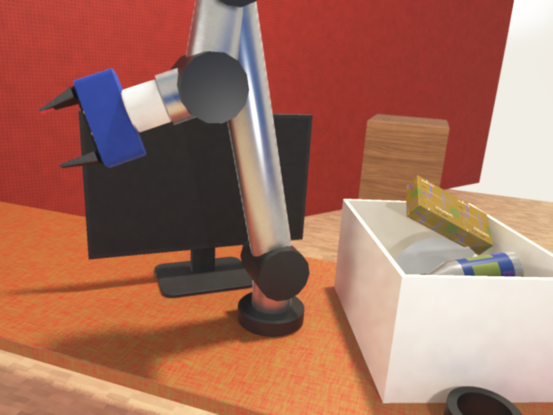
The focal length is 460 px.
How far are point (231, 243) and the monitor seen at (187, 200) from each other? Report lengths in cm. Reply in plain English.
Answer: About 15.6 centimetres apart.
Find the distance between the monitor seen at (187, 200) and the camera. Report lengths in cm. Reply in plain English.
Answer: 103.6 centimetres, roughly.
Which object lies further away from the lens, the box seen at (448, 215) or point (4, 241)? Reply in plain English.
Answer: Looks like point (4, 241).
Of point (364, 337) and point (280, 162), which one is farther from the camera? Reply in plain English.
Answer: Point (280, 162), I'd say.
